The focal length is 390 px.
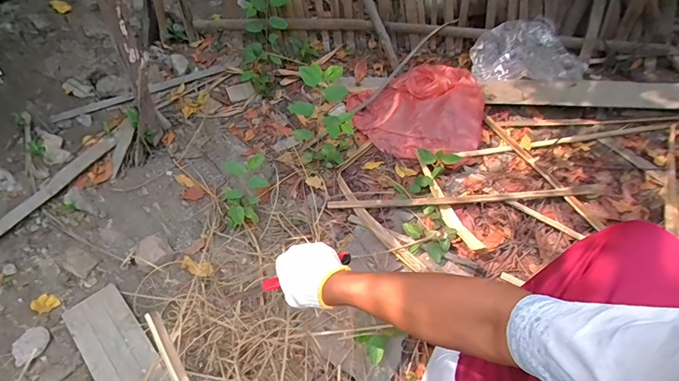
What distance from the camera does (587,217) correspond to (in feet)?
3.162

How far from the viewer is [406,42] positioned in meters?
1.341

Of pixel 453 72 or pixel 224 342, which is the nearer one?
pixel 224 342

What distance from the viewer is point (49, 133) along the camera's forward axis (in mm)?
1053

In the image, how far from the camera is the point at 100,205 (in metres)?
0.968

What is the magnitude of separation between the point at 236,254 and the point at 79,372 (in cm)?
36.6

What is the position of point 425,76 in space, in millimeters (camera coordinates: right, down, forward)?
(261, -349, 1193)

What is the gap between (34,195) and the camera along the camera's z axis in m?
0.925

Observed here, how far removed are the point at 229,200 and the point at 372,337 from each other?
464 mm

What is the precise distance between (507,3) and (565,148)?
49.1 cm

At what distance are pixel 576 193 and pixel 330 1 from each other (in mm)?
922

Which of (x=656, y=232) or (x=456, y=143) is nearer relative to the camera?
(x=656, y=232)

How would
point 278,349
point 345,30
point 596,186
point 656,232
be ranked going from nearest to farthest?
point 656,232
point 278,349
point 596,186
point 345,30

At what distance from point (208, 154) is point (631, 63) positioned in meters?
1.400

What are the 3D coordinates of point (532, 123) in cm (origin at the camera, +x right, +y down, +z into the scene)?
(57.6, -19.9, 116.7)

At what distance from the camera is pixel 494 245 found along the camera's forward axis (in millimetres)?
926

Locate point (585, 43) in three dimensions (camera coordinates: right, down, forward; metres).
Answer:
(0.730, -0.437, 1.164)

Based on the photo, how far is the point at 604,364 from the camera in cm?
27.5

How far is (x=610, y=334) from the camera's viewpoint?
28.8cm

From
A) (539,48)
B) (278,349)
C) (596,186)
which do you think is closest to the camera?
(278,349)

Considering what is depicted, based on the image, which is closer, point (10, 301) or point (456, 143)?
point (10, 301)

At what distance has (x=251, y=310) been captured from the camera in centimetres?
82.2

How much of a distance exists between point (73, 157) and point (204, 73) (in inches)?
18.65
